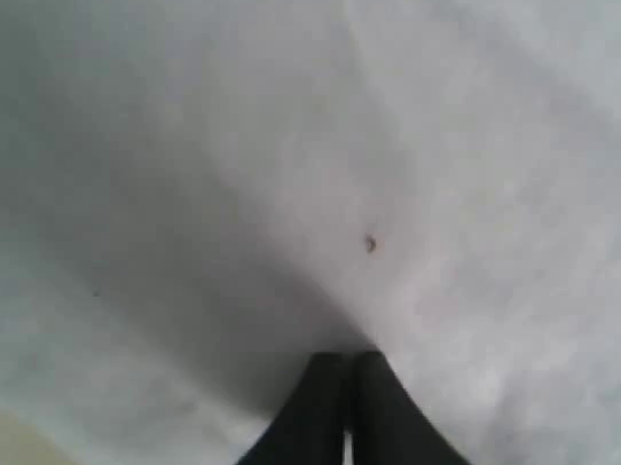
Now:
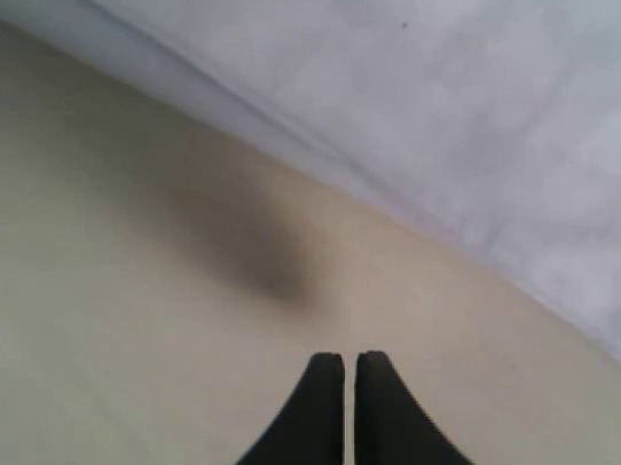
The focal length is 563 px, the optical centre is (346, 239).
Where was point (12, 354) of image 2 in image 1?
out of view
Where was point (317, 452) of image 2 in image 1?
on the gripper
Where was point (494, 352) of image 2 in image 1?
hidden
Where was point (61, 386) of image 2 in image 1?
out of view
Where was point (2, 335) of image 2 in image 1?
out of view
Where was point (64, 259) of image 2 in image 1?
out of view
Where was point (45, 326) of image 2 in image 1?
out of view
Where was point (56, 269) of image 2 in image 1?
out of view
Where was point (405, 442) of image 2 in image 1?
on the gripper
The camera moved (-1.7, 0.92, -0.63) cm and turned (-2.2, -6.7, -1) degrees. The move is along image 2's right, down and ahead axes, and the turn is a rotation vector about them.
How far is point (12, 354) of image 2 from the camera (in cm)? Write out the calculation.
Same point in image 1: out of view, so can't triangulate
Depth ≈ 18.0 cm
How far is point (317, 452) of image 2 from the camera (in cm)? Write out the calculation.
Same point in image 1: it moves with the camera, so can't triangulate
Depth ≈ 7.9 cm
